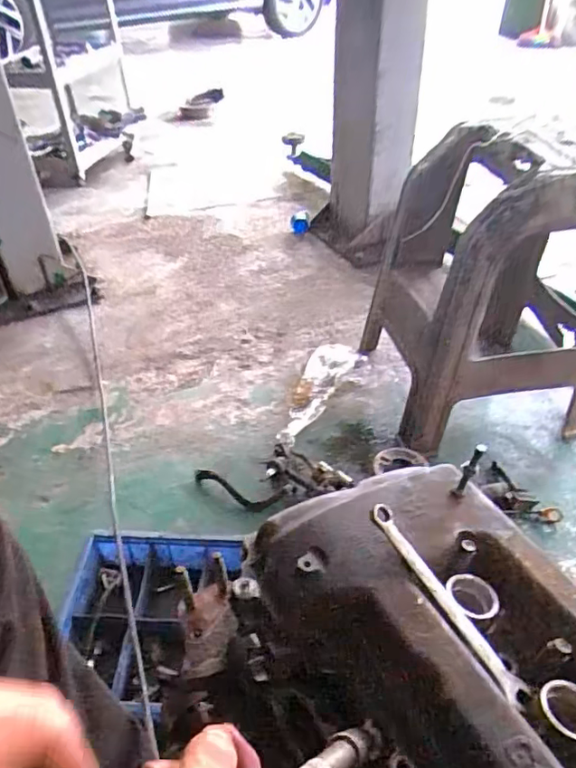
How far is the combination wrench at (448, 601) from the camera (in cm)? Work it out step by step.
Opposite edges: (373, 507), (518, 694)
True span across the view: about 16.2 cm
Apparent span = sqrt((518 - 373)^2 + (694 - 507)^2) = 237 px
Focal length: about 570 px
Depth = focal length * true span / apparent span = 570 * 16.2 / 237 = 39.0 cm
